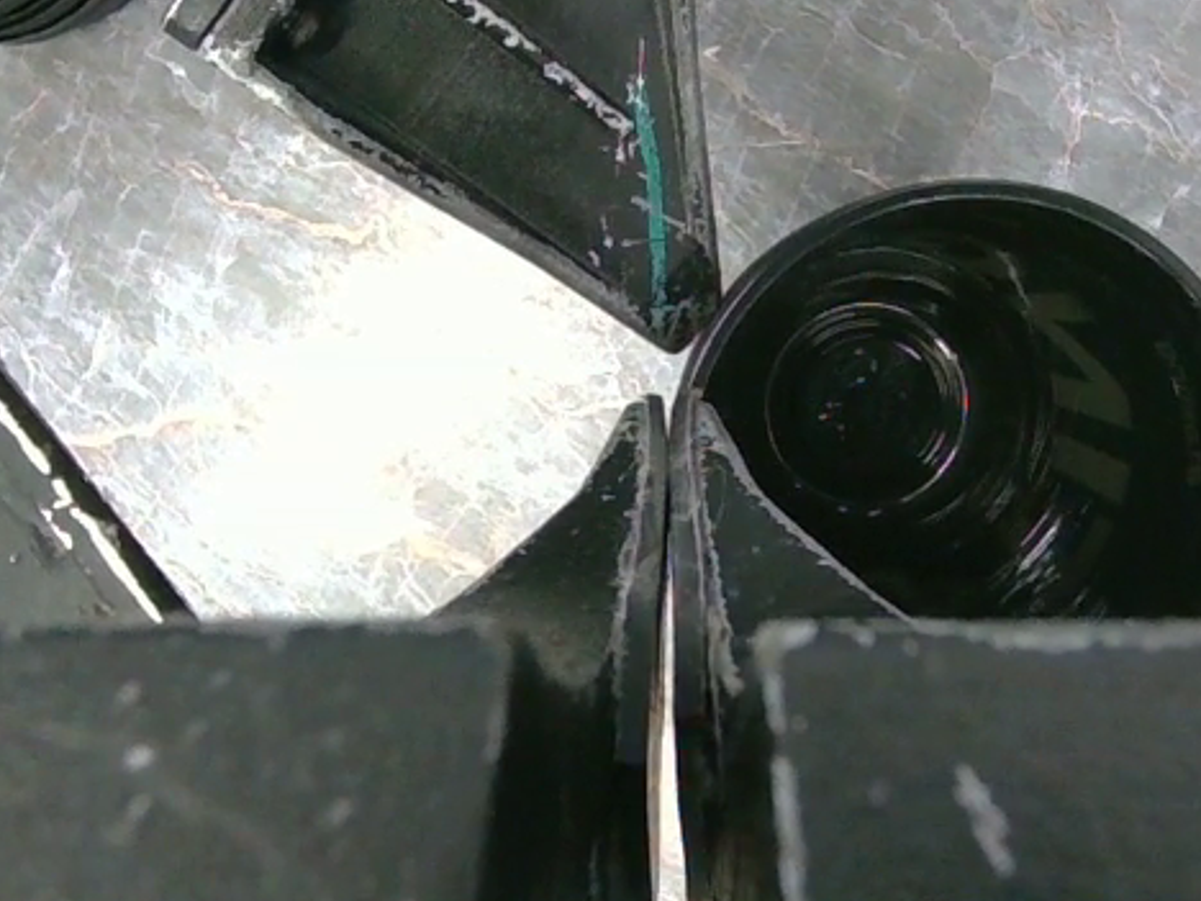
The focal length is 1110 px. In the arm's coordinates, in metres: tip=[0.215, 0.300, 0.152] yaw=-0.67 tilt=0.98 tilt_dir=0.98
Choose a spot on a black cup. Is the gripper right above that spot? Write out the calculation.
Black cup: at (971, 373)
Where the gripper would land: (740, 413)
Offset right in the picture ≈ 0.054 m
Offset up in the picture ≈ 0.008 m
Picture right, in the arm's axes = (cos(yaw), sin(yaw)) = (cos(-0.67), sin(-0.67)) = (0.784, -0.621)
Picture up, in the arm's axes = (-sin(yaw), cos(yaw)) = (0.621, 0.784)
Move = offset right × picture right + offset up × picture up = 0.054 × (0.784, -0.621) + 0.008 × (0.621, 0.784) = (0.047, -0.027) m
Goal = tip + move = (0.215, 0.300) + (0.047, -0.027) = (0.262, 0.273) m
Length of the move = √(0.047² + (-0.027)²) = 0.054 m
Lined up (within 0.02 m)? 0.054 ≥ 0.02, so no
